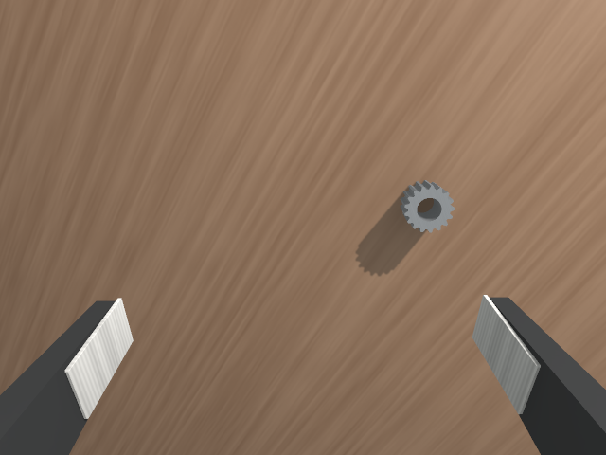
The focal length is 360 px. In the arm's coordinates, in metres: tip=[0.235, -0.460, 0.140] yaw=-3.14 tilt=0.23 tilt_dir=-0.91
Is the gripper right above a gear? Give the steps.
Gear: at (432, 214)
Going straight down, the gripper lands at: (329, 217)
Gap right in the image ≈ 0.059 m
Gap up in the image ≈ 0.007 m
Image right, in the arm's axes = (cos(yaw), sin(yaw)) = (cos(-3.14), sin(-3.14)) = (-1.000, -0.002)
Image up, in the arm's axes = (-sin(yaw), cos(yaw)) = (0.002, -1.000)
Move = gap right × image right + gap up × image up = 0.059 × (-1.000, -0.002) + 0.007 × (0.002, -1.000) = (-0.059, -0.007) m
Goal = tip + move = (0.235, -0.460) + (-0.059, -0.007) = (0.176, -0.467) m
Distance to move = √((-0.059)² + (-0.007)²) = 0.059 m
Lined up (within 0.02 m)? 0.059 ≥ 0.02, so no
